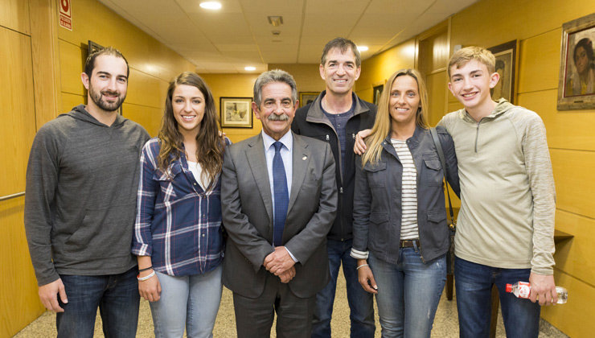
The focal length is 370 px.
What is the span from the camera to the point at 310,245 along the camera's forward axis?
5.33 ft

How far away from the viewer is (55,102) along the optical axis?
3.18 metres

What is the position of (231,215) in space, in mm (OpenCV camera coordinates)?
(-278, 196, 1586)

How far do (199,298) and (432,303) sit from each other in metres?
1.06

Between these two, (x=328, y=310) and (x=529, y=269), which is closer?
(x=529, y=269)

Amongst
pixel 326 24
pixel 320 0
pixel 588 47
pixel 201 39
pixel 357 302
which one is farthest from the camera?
pixel 201 39

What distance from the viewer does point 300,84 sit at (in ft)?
30.5

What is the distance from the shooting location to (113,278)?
5.47ft

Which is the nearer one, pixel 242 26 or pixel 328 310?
pixel 328 310

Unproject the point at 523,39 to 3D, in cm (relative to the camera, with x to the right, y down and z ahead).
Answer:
(205, -117, 340)

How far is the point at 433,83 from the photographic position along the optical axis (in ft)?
18.0

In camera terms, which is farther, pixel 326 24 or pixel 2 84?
pixel 326 24

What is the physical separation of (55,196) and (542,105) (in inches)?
138

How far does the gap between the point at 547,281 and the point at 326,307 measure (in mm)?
1045

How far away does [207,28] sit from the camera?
215 inches

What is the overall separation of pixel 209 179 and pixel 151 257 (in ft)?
1.39

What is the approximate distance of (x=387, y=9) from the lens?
445 cm

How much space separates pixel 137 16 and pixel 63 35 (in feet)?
5.14

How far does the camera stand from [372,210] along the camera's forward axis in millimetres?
1798

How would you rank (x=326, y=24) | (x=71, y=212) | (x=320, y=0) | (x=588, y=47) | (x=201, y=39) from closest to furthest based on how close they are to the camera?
(x=71, y=212) → (x=588, y=47) → (x=320, y=0) → (x=326, y=24) → (x=201, y=39)

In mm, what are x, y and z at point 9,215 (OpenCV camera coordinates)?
(-2171, 348, 2816)

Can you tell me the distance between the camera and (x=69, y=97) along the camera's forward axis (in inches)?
135

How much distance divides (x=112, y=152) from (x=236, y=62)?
7.43 meters
